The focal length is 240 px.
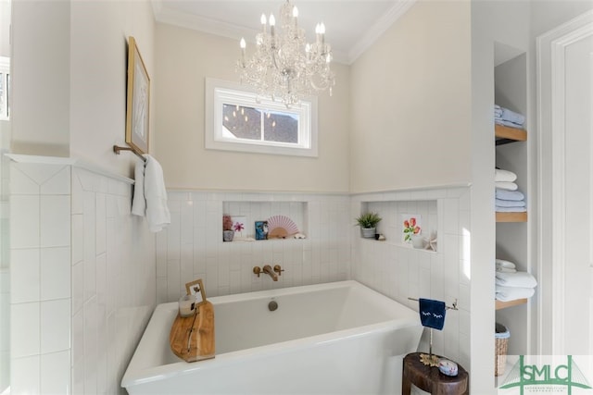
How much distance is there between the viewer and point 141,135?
1420 mm

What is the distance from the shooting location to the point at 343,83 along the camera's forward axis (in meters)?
2.53

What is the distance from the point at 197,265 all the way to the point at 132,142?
3.90 ft

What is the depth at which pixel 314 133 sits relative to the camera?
2.39m

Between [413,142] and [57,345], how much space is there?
2.03 metres

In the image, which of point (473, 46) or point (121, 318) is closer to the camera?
point (121, 318)

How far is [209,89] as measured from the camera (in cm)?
208

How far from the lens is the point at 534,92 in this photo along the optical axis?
5.15 feet

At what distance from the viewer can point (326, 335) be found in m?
1.38

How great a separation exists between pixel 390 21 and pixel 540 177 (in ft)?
5.15

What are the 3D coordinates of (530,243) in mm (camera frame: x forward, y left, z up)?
(1571, -1517, -300)

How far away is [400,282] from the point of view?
1871 millimetres

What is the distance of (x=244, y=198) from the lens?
216cm

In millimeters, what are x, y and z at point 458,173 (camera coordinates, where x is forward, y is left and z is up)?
(1437, -958, 143)

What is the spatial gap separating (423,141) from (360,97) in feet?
3.13

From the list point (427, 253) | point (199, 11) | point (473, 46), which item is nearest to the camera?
point (473, 46)

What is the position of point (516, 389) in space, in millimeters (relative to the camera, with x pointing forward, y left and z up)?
(1478, -1341, -1175)

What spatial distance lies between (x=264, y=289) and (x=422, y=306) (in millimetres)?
1327

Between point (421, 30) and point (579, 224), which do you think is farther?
point (421, 30)

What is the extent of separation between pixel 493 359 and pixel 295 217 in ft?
5.64

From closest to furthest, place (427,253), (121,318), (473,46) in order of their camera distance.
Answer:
(121,318) → (473,46) → (427,253)

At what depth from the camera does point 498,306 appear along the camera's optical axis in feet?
4.81

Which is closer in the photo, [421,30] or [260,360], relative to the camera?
[260,360]
